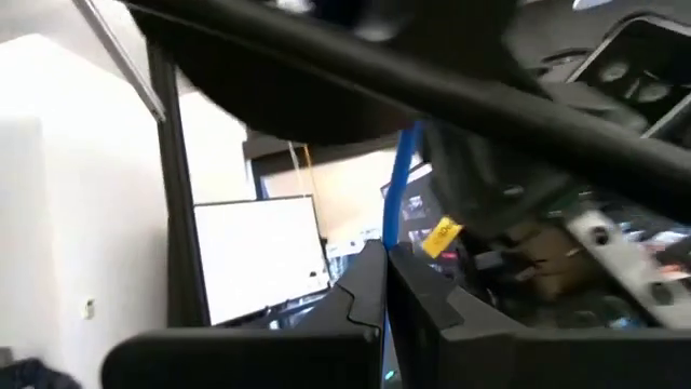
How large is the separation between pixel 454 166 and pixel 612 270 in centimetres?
5.6

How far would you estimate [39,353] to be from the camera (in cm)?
212.1

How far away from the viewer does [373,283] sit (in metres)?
0.075

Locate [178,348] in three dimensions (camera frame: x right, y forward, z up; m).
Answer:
(-0.017, 0.034, -0.015)

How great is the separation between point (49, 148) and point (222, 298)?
159.5cm

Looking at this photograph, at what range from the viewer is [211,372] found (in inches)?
1.36

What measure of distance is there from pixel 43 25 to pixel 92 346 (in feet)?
7.734

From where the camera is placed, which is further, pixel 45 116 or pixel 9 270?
pixel 45 116

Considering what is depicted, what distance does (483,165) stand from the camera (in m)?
0.114

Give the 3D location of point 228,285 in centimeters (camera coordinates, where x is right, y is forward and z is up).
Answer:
(-94.6, 265.6, -68.8)

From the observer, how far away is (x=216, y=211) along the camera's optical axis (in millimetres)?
2714

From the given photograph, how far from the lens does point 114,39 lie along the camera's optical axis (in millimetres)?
553

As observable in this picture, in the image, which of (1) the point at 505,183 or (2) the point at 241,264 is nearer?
(1) the point at 505,183

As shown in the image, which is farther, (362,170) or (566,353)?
(362,170)

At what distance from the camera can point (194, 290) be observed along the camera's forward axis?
58.9 centimetres

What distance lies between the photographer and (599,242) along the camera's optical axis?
0.109 m

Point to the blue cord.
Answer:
[397,186]

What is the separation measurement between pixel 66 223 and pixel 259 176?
167.1 centimetres
